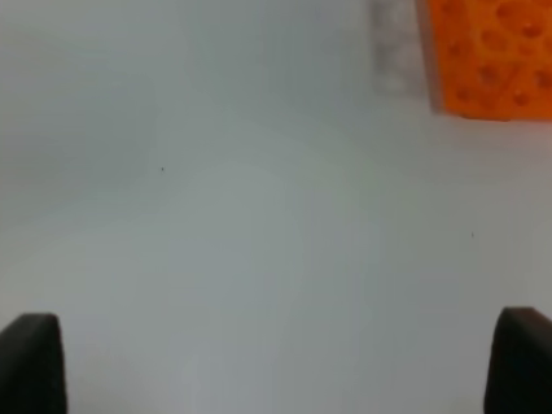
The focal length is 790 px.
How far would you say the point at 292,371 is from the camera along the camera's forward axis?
37.5cm

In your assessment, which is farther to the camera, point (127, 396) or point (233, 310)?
point (233, 310)

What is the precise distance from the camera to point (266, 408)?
0.364m

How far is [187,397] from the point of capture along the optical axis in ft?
1.180

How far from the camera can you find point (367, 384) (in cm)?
37.9

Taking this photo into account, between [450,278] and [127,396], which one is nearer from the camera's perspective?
[127,396]

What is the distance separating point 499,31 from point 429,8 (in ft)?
0.269

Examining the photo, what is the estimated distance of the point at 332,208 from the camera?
425mm

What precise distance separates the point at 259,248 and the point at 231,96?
0.323 ft

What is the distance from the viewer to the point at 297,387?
0.372 metres

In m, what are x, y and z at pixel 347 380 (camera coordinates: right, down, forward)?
(0.034, 0.081, 0.378)

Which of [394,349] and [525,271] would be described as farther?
[525,271]

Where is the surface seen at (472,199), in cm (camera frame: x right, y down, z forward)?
(11.0, -0.5, 44.6)

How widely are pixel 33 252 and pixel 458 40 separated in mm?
267

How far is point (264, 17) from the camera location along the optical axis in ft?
1.605

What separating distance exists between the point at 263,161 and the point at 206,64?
0.243 ft

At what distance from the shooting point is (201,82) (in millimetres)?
454
